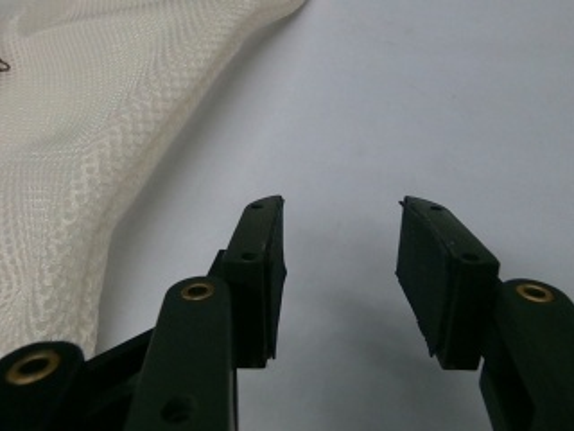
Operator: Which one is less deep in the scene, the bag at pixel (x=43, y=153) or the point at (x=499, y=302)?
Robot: the point at (x=499, y=302)
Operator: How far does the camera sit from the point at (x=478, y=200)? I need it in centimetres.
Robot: 13.9 centimetres
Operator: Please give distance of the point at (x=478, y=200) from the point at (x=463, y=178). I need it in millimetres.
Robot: 11 millimetres
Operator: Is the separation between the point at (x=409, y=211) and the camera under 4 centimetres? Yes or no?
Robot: no
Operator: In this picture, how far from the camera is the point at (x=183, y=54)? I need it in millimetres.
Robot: 178 millimetres
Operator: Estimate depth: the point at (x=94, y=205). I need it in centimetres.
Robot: 13.6 centimetres
